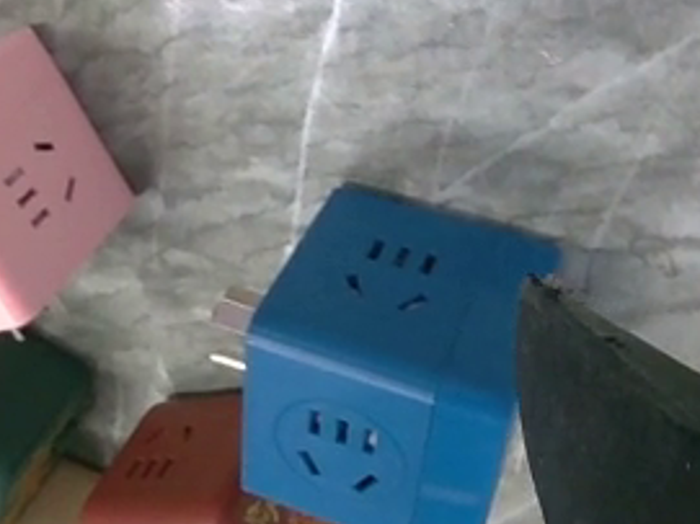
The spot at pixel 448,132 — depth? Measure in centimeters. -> 24.4 centimetres
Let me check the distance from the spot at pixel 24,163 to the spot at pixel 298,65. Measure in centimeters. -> 7.5 centimetres
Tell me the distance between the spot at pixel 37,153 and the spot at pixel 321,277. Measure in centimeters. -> 8.5 centimetres
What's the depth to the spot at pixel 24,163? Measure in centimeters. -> 25.3 centimetres
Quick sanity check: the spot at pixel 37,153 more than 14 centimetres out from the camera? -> Yes
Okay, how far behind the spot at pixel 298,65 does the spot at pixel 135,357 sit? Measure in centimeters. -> 8.9 centimetres
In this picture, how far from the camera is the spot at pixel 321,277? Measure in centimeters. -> 23.2 centimetres
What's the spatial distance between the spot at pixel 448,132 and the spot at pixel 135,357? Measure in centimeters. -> 14.6 centimetres
